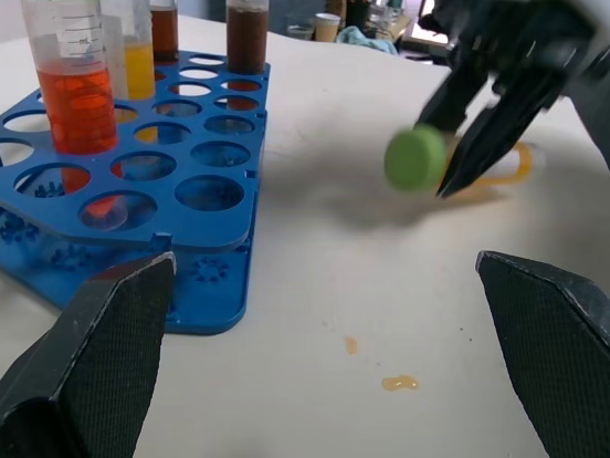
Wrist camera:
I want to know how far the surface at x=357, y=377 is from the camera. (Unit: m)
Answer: 0.172 m.
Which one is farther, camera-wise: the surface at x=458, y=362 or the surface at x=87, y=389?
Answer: The surface at x=458, y=362.
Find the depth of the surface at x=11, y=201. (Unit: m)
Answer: 0.161 m.
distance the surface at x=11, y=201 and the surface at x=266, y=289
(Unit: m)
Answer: 0.111 m.
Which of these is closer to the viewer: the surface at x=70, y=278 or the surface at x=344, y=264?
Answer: The surface at x=70, y=278.
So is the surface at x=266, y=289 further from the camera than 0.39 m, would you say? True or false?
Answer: False.
